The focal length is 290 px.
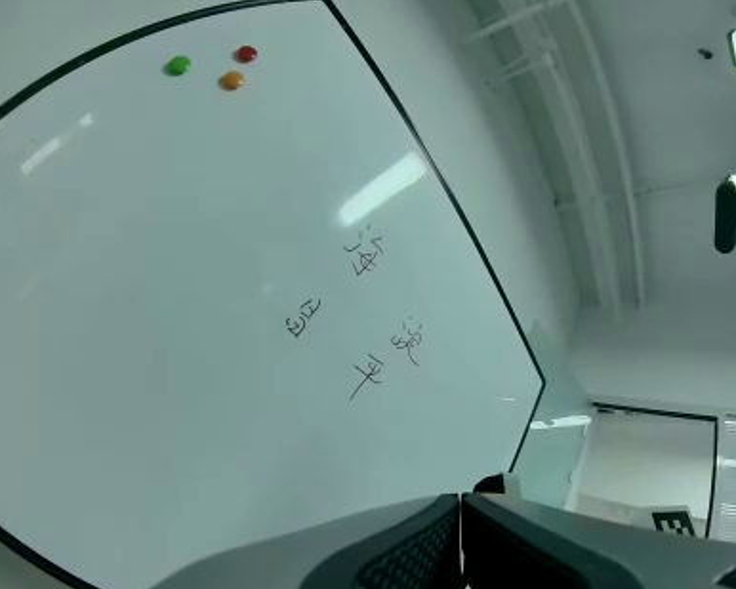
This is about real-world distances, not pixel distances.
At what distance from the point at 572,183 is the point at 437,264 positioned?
1855mm

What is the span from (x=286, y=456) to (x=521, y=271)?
161.3cm

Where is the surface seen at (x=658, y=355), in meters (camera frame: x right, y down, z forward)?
(2.205, 0.369, 1.457)

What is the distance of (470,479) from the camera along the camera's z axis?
55.5 cm

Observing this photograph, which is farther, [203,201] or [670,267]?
[670,267]

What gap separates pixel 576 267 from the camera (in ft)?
7.222

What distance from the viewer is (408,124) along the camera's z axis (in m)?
0.588

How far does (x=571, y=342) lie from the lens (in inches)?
82.68

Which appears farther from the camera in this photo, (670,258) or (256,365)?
(670,258)

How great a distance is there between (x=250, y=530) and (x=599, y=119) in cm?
255.7

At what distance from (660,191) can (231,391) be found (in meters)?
2.612

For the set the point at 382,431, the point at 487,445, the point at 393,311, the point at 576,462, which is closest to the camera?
the point at 382,431

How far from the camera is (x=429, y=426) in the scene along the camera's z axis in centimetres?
51.5

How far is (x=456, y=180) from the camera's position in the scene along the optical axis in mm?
1233

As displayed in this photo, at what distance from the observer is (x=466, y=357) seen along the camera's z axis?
60.2cm

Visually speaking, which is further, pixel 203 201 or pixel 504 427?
pixel 504 427

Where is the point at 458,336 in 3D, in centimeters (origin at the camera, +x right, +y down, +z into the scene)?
(19.2, 8.7, 59.3)

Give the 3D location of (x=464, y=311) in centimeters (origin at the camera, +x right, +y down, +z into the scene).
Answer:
(21.1, 3.4, 61.5)

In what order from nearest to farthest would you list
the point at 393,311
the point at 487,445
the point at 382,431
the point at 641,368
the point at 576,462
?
1. the point at 382,431
2. the point at 393,311
3. the point at 487,445
4. the point at 576,462
5. the point at 641,368

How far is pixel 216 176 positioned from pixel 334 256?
197 millimetres

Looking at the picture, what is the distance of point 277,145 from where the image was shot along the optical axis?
430mm

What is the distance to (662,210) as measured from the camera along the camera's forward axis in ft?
4.781

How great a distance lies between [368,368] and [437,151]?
1045mm
